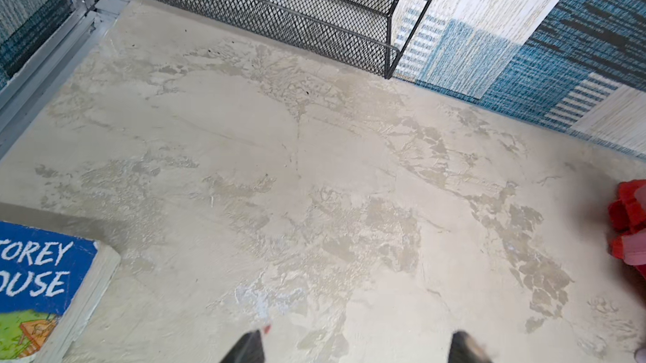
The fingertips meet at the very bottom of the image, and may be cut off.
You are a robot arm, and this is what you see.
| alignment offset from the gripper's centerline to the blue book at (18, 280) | left 10 in, down 3 in |
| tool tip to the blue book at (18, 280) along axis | 4 in |
